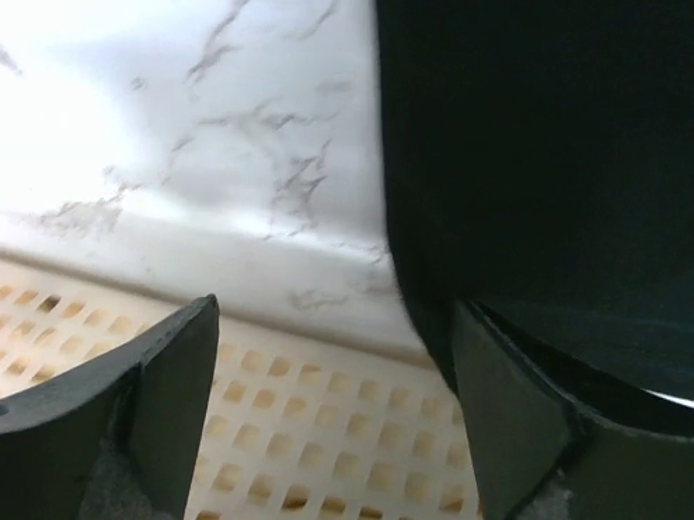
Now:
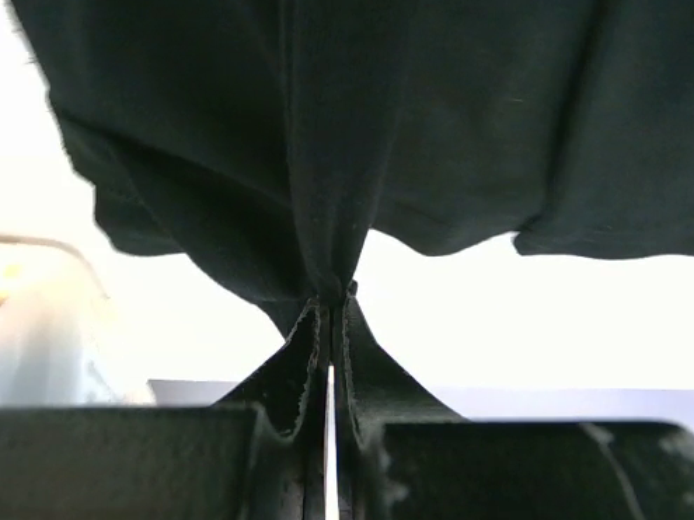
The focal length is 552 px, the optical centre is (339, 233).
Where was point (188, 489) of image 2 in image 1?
on the gripper
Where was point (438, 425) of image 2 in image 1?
on the gripper
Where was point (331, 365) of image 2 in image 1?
on the gripper
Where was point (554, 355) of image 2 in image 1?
out of view
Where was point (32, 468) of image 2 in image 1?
on the gripper
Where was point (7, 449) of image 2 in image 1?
on the gripper
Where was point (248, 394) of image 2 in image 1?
on the gripper
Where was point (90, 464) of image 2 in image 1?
on the gripper
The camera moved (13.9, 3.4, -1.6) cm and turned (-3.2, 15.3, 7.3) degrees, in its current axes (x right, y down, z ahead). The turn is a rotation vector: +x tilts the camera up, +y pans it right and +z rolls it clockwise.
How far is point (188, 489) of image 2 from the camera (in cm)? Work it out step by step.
Same point in image 1: it moves with the camera, so can't triangulate
Depth by eye ≈ 3.1 cm
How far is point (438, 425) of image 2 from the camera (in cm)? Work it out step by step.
Same point in image 1: it moves with the camera, so can't triangulate
Depth by eye ≈ 3.3 cm
